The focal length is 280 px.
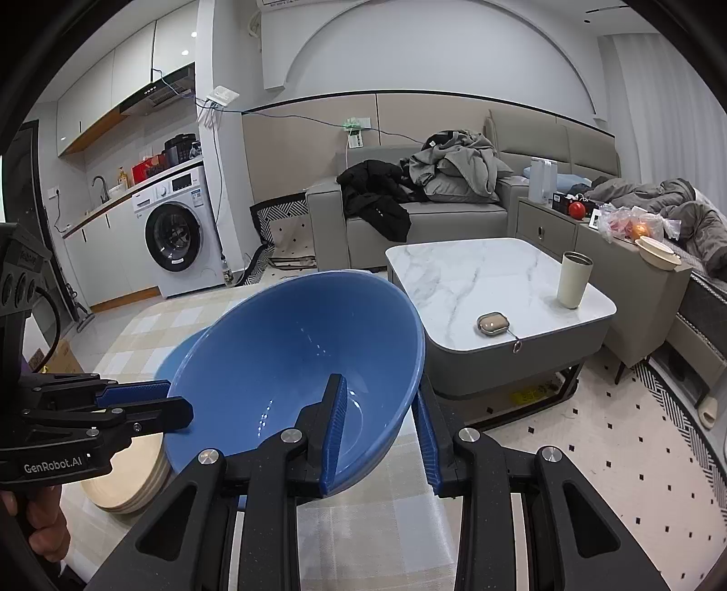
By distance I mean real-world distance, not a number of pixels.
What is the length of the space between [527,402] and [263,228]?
229.5cm

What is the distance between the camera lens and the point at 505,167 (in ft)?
5.329

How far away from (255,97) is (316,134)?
2.184ft

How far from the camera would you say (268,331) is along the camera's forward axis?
0.704ft

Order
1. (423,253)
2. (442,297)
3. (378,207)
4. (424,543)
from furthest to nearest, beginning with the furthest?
(378,207) → (423,253) → (442,297) → (424,543)

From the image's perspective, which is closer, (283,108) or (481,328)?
(481,328)

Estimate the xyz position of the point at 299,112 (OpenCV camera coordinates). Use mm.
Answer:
(-625, -1618, 1782)

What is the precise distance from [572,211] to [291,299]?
1.249m

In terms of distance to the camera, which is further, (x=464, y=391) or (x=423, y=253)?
(x=423, y=253)

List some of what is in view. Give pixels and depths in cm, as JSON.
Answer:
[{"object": "deep blue ceramic bowl", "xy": [295, 363], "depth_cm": 21.1}, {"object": "small grey case", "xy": [492, 324], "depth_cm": 58.3}]

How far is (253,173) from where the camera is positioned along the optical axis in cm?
199.0

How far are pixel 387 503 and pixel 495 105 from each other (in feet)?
9.305

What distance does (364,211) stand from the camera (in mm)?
1537

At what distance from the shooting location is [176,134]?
5.262 feet

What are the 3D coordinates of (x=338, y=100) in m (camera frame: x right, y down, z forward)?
(-0.306, -1.713, 1.770)

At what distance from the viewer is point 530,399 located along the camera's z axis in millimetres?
826

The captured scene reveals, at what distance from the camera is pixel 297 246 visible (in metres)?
2.334

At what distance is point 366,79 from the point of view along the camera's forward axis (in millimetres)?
1698
